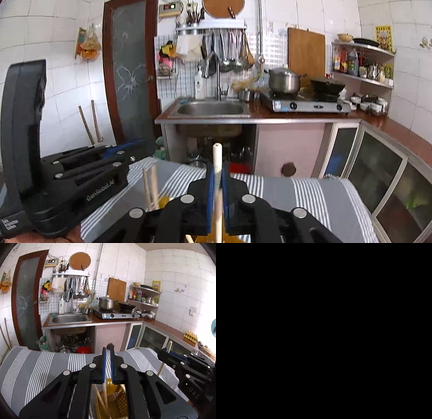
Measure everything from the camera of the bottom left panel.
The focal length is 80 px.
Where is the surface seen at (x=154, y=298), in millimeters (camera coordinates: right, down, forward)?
(1078, -706, 1609)

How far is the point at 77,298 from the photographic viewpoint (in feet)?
3.876

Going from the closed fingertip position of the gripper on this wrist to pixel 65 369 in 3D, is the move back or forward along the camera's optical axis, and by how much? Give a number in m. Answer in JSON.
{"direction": "forward", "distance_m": 0.184}

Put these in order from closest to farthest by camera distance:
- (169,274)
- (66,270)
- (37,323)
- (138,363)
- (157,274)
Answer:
(138,363) → (66,270) → (37,323) → (169,274) → (157,274)

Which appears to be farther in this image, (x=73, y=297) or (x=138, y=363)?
(x=73, y=297)

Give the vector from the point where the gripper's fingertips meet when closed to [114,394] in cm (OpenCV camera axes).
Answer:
(1.6, 13.0, 3.3)

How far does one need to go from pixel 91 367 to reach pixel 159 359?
0.354ft

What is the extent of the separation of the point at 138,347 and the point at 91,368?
1.652m

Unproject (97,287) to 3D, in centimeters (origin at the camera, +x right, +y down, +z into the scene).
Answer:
(-17.6, -74.4, 135.0)

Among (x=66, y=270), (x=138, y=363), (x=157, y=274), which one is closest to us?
(x=138, y=363)

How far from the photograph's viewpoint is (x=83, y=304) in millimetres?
1295

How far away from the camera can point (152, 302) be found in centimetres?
155.4

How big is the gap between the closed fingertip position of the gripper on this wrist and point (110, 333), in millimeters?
1062

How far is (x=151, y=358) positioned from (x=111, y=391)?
16.42 inches

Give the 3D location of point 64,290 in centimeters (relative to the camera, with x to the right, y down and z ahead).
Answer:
(-65.9, -59.4, 104.6)

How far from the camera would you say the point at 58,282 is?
2.831ft

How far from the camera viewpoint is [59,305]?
114.2 centimetres

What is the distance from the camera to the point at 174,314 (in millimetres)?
1316

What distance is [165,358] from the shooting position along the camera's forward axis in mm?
101

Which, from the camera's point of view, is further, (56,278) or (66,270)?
(66,270)

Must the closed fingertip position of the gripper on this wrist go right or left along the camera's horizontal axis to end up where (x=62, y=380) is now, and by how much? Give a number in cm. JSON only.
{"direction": "left", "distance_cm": 3.8}

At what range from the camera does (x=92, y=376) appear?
0.068m

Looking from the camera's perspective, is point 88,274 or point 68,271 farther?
point 88,274

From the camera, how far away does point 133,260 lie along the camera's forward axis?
4.648 feet

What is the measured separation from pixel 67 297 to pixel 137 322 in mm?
1123

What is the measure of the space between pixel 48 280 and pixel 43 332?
2.831 feet

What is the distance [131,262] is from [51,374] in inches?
88.21
